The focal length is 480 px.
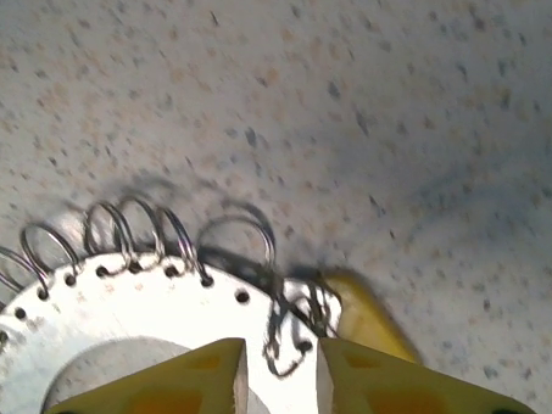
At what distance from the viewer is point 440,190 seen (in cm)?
13.1

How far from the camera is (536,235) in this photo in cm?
13.0

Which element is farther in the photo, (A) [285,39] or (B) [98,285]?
(B) [98,285]

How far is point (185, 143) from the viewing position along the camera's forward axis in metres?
0.139

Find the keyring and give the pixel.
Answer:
[127,308]

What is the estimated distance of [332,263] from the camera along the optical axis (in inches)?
5.53

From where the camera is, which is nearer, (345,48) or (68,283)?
(345,48)

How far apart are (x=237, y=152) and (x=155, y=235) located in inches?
1.45

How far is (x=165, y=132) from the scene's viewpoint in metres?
0.139

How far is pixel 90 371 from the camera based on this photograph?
16.2cm

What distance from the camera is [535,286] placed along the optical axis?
0.133m

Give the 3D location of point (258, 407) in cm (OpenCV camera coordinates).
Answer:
(-0.5, 6.4, 15.5)

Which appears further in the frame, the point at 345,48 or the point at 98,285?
the point at 98,285

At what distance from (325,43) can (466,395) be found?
0.093 metres

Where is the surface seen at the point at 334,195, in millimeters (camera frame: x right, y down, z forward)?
(17, -3, 136)

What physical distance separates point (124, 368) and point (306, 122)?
10.0 cm

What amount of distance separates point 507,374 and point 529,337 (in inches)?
0.50

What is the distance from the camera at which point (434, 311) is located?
13.9cm
